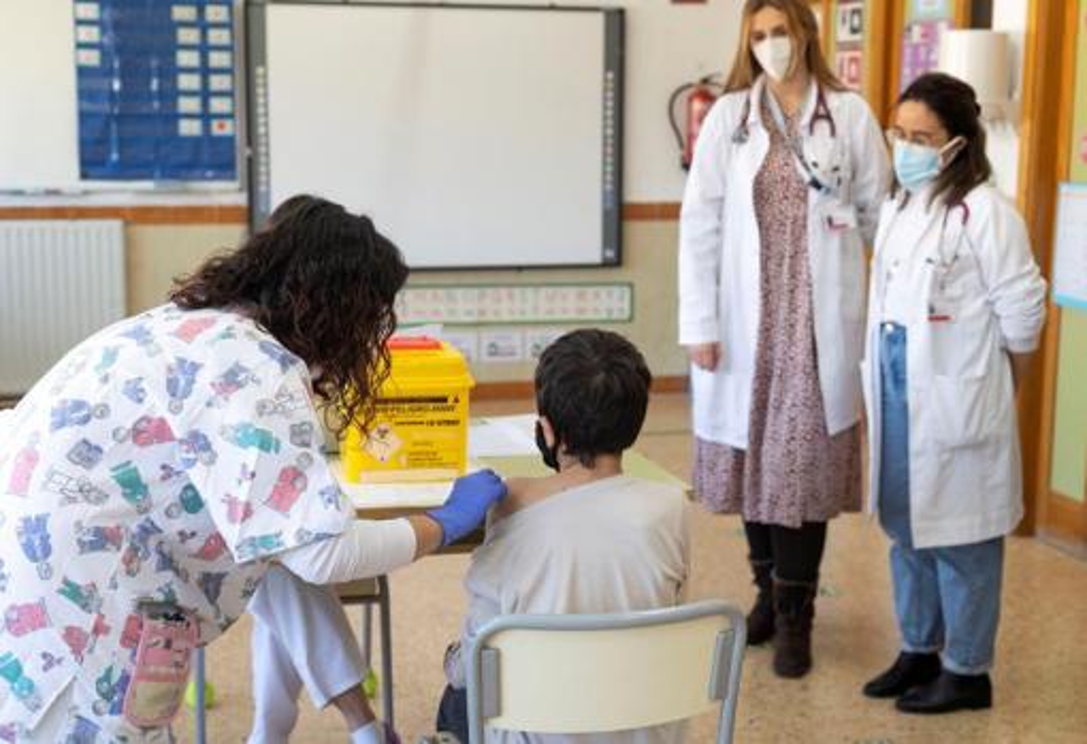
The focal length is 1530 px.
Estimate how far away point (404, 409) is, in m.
2.508
